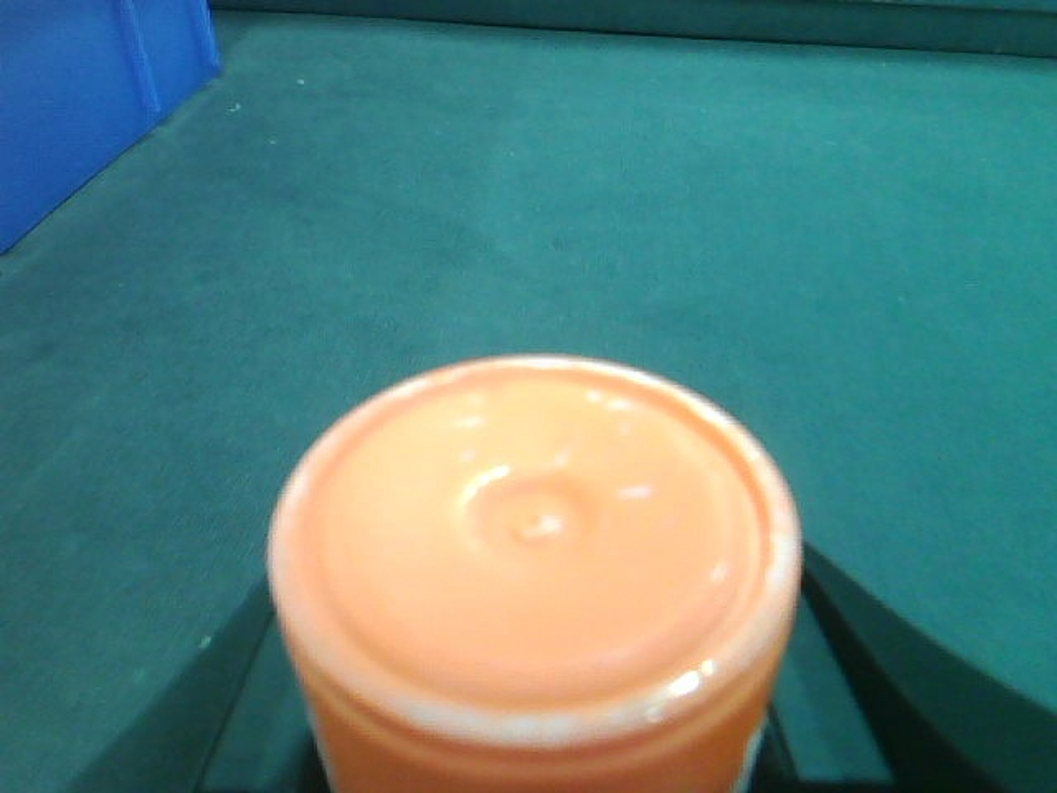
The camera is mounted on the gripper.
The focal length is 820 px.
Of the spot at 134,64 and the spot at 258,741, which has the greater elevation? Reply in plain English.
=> The one that's higher is the spot at 258,741.
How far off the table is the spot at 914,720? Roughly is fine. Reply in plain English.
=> Measured up from the table, the spot at 914,720 is at 20 centimetres.
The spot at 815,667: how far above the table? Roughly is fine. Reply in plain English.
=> The spot at 815,667 is 18 centimetres above the table.
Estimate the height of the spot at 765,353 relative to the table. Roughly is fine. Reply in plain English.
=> The spot at 765,353 is 0 centimetres above the table.
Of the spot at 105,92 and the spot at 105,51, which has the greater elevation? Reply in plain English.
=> Of the spot at 105,92 and the spot at 105,51, the spot at 105,51 is higher.
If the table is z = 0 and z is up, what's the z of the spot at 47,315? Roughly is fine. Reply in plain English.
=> Relative to the table, the height of the spot at 47,315 is 0 centimetres.
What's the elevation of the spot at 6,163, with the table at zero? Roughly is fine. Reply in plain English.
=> Relative to the table, the height of the spot at 6,163 is 4 centimetres.
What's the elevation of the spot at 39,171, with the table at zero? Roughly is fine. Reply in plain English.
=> Measured up from the table, the spot at 39,171 is at 3 centimetres.
